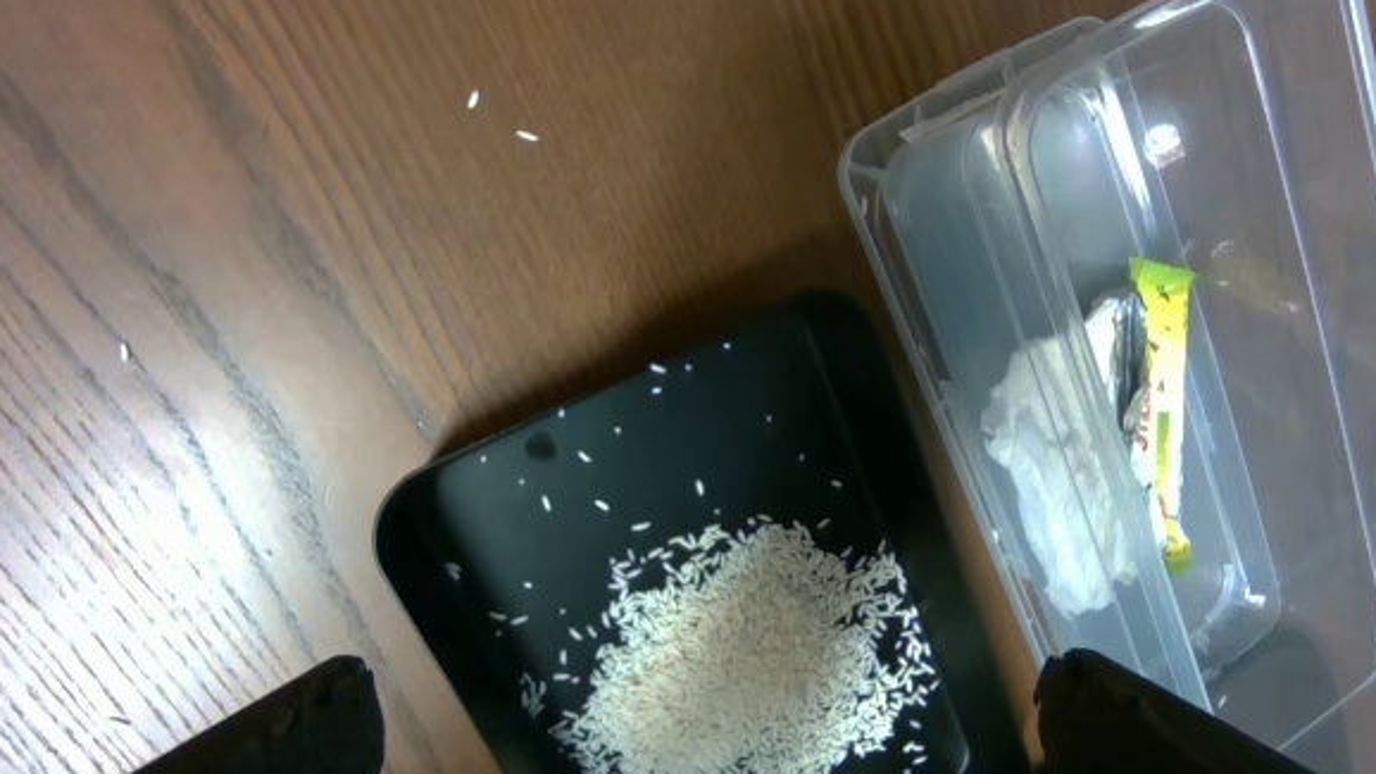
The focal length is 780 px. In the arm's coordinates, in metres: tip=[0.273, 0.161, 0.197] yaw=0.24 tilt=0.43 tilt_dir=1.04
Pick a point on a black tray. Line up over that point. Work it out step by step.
Black tray: pixel (772, 420)
Spot straight below the gripper: (535, 428)
Error right in the picture ≈ 0.096 m
Error up in the picture ≈ -0.001 m
Picture right, in the arm's axes = (cos(yaw), sin(yaw)) = (cos(0.24), sin(0.24)) = (0.971, 0.238)
Picture up, in the arm's axes = (-sin(yaw), cos(yaw)) = (-0.238, 0.971)
Move = error right × picture right + error up × picture up = 0.096 × (0.971, 0.238) + (-0.001) × (-0.238, 0.971) = (0.093, 0.022) m
Target = tip + move = (0.273, 0.161) + (0.093, 0.022) = (0.366, 0.183) m
Distance to move = √(0.093² + 0.022²) = 0.096 m
Already lined up (within 0.02 m)? 0.096 ≥ 0.02, so no
